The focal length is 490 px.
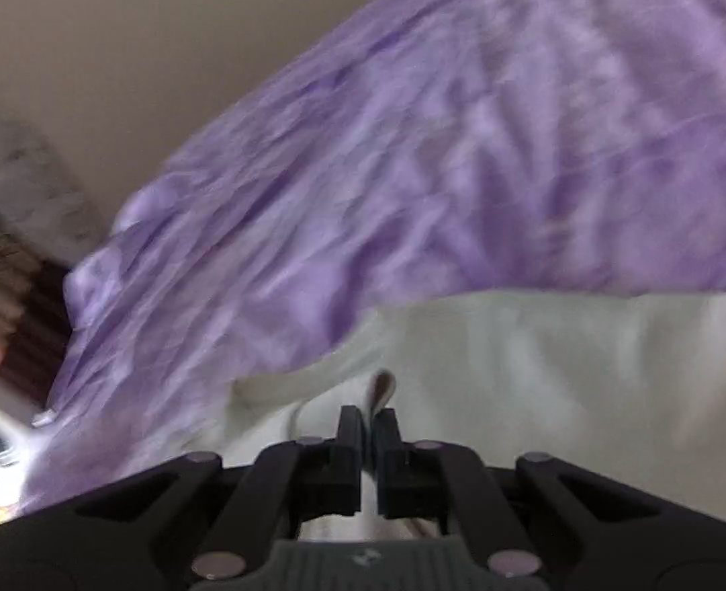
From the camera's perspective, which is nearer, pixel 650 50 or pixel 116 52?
pixel 650 50

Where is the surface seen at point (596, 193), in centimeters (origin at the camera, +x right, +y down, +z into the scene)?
(16.4, -7.2, 32.4)

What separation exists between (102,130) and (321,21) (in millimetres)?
932

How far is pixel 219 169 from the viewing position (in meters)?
0.849

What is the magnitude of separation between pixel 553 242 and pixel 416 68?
0.412 meters

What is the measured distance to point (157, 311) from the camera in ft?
2.067

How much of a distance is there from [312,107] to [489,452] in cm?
65.0

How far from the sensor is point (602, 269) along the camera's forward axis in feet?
0.968

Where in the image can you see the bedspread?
[542,117]

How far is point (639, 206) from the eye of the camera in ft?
0.972

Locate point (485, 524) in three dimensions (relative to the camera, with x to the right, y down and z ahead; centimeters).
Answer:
(1.7, 3.3, 6.5)

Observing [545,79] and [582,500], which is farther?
[545,79]

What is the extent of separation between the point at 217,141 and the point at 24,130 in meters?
1.306

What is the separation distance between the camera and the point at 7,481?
79.32 inches

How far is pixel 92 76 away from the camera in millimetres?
1553

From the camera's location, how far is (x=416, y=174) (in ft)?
1.547

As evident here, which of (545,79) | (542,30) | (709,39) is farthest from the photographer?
(542,30)

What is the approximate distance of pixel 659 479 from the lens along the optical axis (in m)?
0.206
